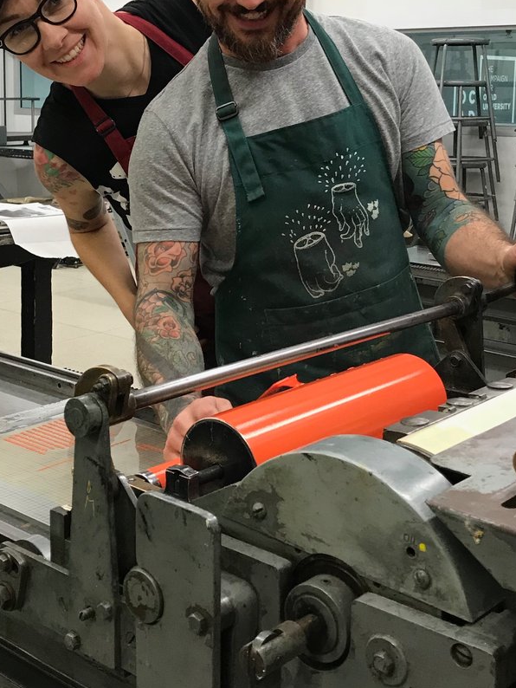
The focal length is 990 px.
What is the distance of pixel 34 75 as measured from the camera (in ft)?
31.1

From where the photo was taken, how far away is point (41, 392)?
1.47 metres

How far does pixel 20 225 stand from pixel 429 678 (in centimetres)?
217

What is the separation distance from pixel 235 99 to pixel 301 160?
0.13m

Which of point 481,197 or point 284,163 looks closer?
point 284,163

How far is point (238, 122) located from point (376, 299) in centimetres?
31

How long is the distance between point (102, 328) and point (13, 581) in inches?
174

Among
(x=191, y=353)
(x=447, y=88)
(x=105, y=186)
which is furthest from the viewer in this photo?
(x=447, y=88)

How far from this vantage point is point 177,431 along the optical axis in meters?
0.94

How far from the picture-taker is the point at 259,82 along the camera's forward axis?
1.34 metres

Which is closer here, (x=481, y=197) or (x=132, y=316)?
(x=132, y=316)

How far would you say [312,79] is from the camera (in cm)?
135

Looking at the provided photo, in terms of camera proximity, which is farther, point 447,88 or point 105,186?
point 447,88

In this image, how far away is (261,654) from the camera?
615mm

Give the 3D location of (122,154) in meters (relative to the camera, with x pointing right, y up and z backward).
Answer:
(-0.22, 0.31, -1.59)

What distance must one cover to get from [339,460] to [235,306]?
0.78 meters

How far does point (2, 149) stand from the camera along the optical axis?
23.7 feet

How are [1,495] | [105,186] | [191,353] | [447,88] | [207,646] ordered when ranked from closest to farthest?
[207,646]
[1,495]
[191,353]
[105,186]
[447,88]

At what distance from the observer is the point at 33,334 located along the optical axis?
286 centimetres

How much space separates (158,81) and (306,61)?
1.06 feet

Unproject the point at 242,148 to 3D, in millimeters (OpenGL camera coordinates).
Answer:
(-20, 261, -1302)

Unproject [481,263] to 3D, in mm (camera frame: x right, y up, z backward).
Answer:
(299, 108, -1329)

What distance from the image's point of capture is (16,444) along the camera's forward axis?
1.18m
